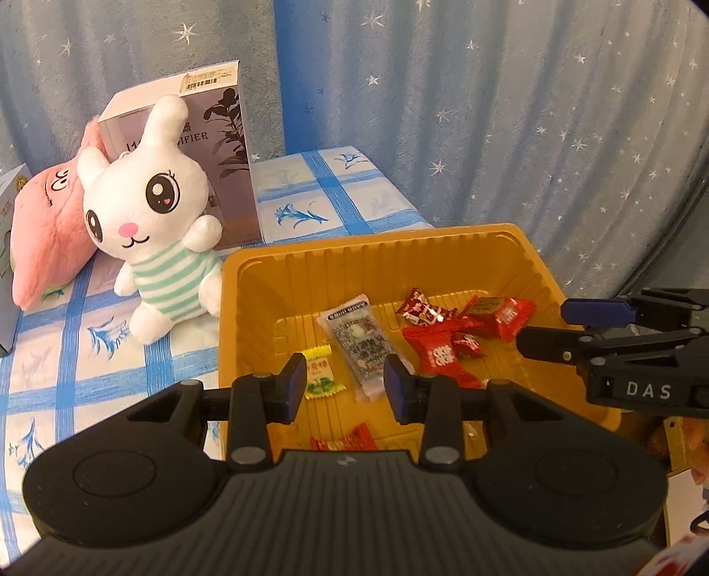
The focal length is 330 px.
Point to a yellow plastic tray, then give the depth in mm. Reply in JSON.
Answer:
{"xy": [443, 248], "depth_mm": 287}

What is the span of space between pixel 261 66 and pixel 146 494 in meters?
0.494

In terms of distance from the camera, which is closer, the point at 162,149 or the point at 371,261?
the point at 162,149

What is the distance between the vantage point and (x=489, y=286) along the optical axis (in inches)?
12.51

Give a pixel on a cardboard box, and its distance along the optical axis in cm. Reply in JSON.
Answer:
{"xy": [226, 133], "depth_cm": 26.0}

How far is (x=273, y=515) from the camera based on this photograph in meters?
0.044

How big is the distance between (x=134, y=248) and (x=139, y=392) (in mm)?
127

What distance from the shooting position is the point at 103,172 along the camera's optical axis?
8.22 inches

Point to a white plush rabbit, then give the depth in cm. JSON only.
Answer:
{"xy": [150, 208], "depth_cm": 20.9}

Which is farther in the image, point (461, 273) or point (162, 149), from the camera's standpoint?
point (461, 273)

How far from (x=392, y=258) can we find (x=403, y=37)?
0.354m

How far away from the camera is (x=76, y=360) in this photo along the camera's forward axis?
24.9 cm

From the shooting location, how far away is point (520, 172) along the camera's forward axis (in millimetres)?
616

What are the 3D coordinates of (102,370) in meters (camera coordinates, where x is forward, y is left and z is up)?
(0.248, 0.235, -0.086)

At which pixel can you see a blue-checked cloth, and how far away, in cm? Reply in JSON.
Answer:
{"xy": [336, 186], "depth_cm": 44.3}

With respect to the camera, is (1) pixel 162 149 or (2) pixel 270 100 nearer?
(1) pixel 162 149

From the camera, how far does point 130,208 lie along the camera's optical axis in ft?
0.671

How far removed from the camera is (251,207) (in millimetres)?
327

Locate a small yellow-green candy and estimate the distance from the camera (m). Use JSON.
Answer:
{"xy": [319, 374], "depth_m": 0.251}

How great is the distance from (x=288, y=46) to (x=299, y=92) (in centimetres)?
8.2

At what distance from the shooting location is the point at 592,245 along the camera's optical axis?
82.3cm

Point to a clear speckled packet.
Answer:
(361,341)

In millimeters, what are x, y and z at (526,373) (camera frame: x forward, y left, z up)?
(263, -165, -84)
